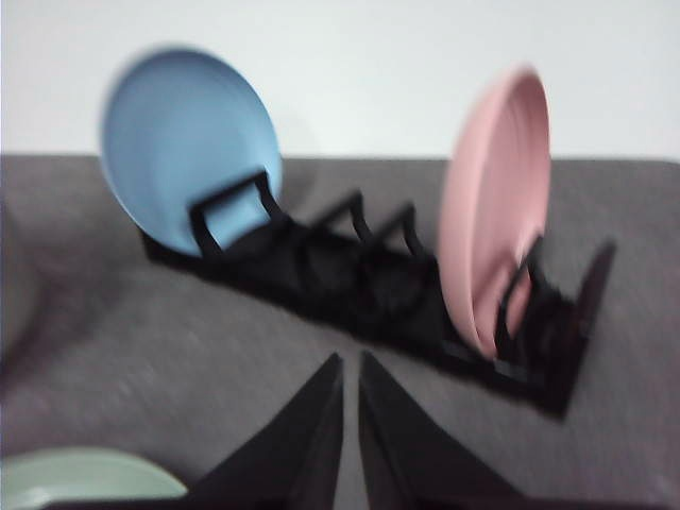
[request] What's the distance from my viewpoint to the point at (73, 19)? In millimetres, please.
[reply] About 668 mm from the camera.
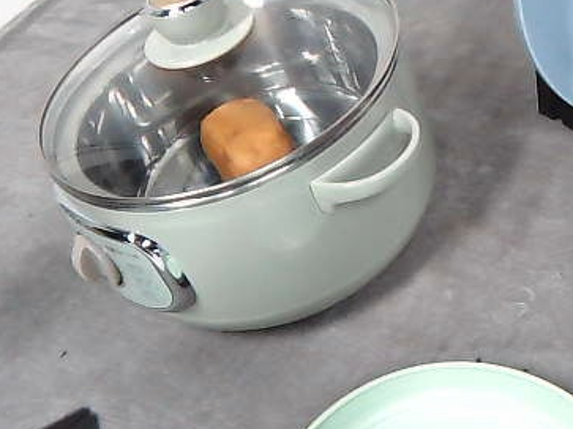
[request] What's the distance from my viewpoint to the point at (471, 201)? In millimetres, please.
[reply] About 508 mm from the camera.
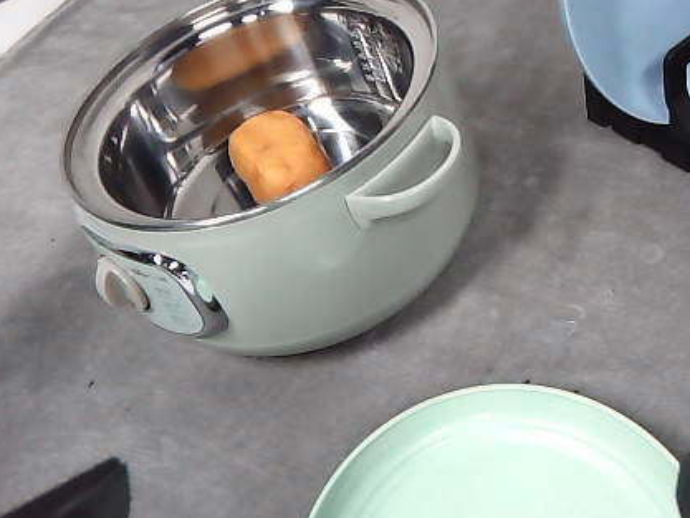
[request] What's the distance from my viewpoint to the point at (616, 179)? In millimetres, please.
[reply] About 500 mm from the camera.
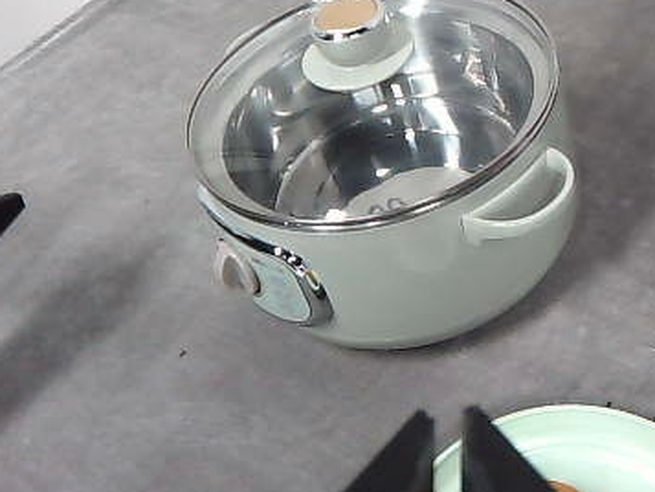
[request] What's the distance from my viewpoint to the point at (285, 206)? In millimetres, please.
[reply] About 598 mm from the camera.
